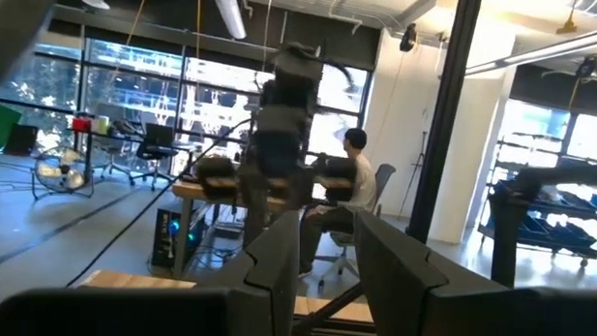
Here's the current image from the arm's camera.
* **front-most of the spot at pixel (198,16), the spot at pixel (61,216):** The spot at pixel (61,216).
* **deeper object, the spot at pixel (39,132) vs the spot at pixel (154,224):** The spot at pixel (39,132).
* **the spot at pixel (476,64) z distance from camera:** 3.82 metres.
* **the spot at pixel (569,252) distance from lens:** 4.16 metres.
